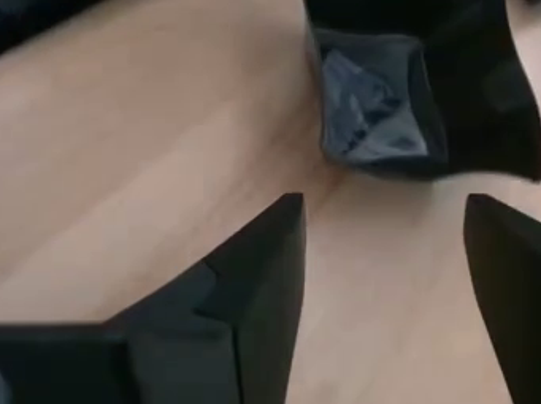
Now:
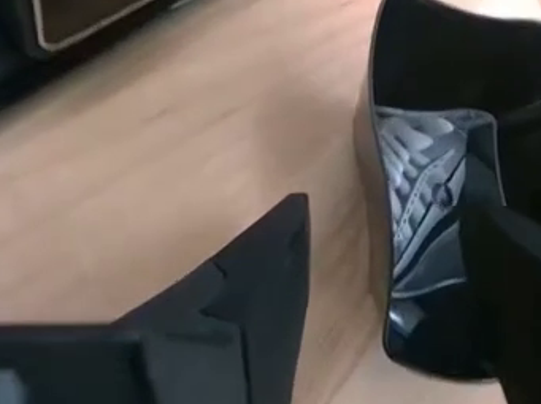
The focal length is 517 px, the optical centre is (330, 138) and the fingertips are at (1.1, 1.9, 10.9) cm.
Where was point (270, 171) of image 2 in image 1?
[241, 76]
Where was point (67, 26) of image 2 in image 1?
out of view
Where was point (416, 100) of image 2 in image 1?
[351, 25]
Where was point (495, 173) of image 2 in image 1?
[427, 91]
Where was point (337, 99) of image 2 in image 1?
[291, 26]
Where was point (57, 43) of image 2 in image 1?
out of view
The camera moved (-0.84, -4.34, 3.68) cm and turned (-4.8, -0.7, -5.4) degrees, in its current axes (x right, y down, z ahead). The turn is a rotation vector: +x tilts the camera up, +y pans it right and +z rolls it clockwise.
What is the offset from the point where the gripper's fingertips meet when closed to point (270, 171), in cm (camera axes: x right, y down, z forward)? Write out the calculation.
In image 1: (241, 76)
Lens distortion: small
With the camera's turn undone = (241, 76) rotated by (4.8, 0.7, 5.4) degrees = (255, 24)
Parallax in y = 24 - 171 = -147 px
Pixels from centre = 24 - 138 = -114 px
Depth = (focal length · move down - pixels from centre · move ahead) / parallax = (517 · (-4.34) - (-114) · 3.68) / (-147) = (-2243.78 - (-419.52)) / (-147) = -1824.26 / (-147) = 12.4 cm
Right of the camera = (x - centre x) · depth / focal length = (270 - 330) · 12.4 / 517 = -1.4 cm
Down from the camera = (y - centre y) · depth / focal length = (171 - 138) · 12.4 / 517 = 0.8 cm
Offset = (right, down, depth) - fingertips = (-1.4, 0.8, 12.4) - (1.1, 1.9, 10.9) = (-2.5, -1.1, 1.5) cm
Between the fingers? no
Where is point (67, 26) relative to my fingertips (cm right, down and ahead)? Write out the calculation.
In image 1: out of view, so can't triangulate
Depth by eye ≈ 8.9 cm
Right of the camera = (x - centre x) · depth / focal length = (67 - 330) · 8.9 / 517 = -4.5 cm
Down from the camera = (y - centre y) · depth / focal length = (26 - 138) · 8.9 / 517 = -1.9 cm
Offset = (right, down, depth) - fingertips = (-4.5, -1.9, 8.9) - (1.1, 1.9, 10.9) = (-5.6, -3.8, -2.0) cm
Between the fingers? no
